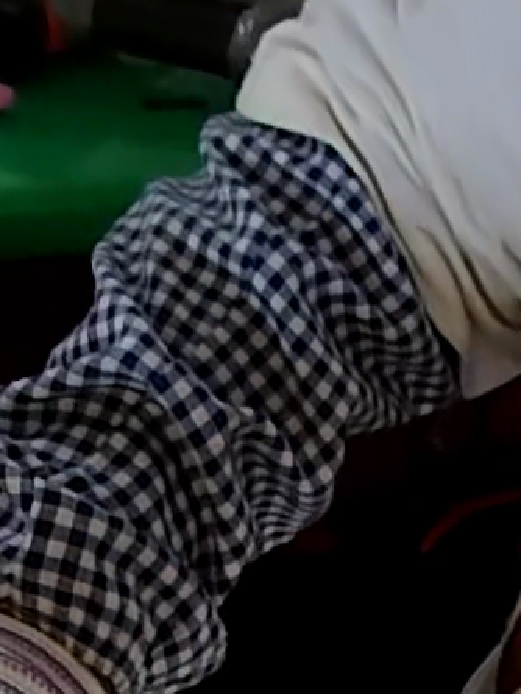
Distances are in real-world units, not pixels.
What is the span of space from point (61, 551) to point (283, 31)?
0.184 metres

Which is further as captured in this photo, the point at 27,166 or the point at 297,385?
the point at 27,166

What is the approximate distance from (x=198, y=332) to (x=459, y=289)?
86 millimetres

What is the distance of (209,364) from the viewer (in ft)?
0.917

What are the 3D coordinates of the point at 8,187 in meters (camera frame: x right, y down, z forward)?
(-0.132, -0.083, 0.540)

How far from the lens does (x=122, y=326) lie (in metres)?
0.265

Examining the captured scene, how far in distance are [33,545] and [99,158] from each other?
0.374m

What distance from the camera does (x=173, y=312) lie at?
0.929ft

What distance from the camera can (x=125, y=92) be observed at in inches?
23.85

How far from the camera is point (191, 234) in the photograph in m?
0.296

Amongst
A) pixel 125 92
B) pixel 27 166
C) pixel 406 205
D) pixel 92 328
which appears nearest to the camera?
pixel 92 328

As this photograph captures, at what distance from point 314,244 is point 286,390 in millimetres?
45

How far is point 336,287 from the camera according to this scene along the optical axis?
0.292m

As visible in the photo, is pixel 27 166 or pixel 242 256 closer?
pixel 242 256

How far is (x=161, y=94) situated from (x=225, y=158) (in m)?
0.319

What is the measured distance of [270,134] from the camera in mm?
317

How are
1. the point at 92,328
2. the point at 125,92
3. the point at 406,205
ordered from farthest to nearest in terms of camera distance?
the point at 125,92
the point at 406,205
the point at 92,328

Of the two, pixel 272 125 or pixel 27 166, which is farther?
pixel 27 166

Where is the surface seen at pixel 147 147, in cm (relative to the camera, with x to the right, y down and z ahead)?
(-6.4, -10.9, 58.5)

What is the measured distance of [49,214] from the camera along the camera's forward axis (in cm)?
54.7

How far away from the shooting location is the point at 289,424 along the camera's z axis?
28.6 cm

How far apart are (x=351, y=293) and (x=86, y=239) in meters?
0.300

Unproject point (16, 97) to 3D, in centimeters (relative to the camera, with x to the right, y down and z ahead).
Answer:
(-13.6, -13.7, 57.9)
